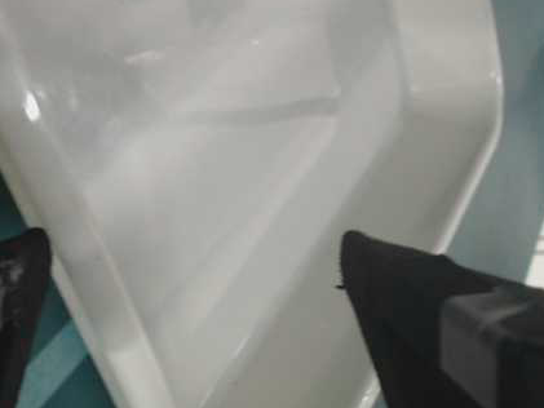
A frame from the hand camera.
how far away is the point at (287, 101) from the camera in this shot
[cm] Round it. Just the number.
29

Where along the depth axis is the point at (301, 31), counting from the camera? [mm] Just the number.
298

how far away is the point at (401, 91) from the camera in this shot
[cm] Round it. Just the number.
38

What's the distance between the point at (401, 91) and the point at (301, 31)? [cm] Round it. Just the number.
10

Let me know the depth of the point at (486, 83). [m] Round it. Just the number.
0.39

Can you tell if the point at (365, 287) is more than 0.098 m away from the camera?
Yes.

